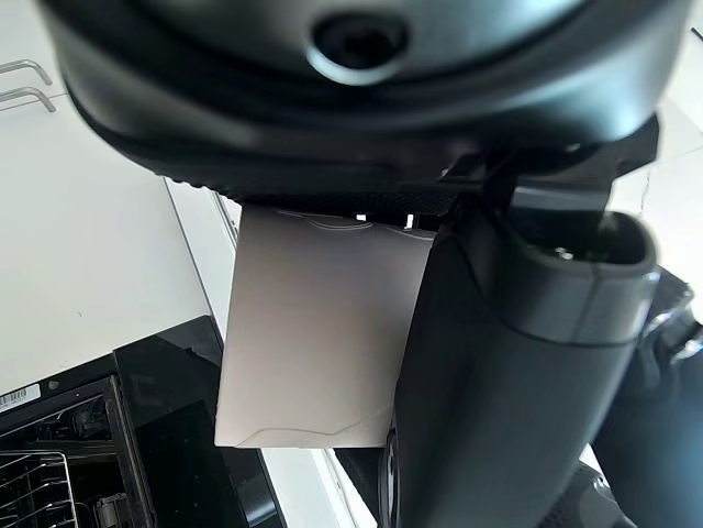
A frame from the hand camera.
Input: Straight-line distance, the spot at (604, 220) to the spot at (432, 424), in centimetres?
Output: 5.1 cm.
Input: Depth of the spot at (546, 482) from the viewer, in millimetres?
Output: 68 mm.
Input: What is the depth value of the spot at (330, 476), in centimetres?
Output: 31.3 cm.
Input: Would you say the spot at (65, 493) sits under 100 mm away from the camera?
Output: No.
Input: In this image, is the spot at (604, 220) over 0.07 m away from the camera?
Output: No.
